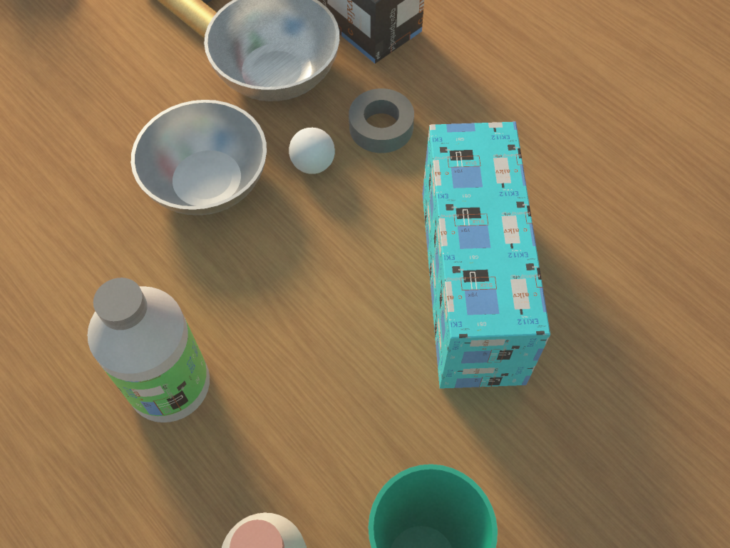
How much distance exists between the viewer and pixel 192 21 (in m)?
0.783

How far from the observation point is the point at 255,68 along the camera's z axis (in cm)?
77.3

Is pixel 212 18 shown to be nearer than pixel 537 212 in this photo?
No

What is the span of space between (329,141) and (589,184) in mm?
231

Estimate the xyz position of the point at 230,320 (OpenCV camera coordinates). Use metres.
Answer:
(-0.108, 0.037, 0.653)

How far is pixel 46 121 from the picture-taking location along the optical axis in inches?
29.51

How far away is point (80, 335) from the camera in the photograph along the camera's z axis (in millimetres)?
647

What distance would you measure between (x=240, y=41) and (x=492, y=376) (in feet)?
1.328

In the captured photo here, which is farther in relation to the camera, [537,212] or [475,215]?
[537,212]

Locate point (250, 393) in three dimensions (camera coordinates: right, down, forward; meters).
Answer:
(-0.088, 0.092, 0.624)

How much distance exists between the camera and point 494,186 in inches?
23.50

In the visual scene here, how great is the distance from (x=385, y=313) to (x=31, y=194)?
0.330m

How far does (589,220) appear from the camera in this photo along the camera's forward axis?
69.6 centimetres

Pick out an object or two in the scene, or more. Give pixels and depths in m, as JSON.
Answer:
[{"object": "ball", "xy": [311, 150], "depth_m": 0.688}]

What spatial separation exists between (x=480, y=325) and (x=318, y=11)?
374 mm

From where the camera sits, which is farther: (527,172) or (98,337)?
(527,172)

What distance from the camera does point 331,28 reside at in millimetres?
752

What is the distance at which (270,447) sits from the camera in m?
0.603
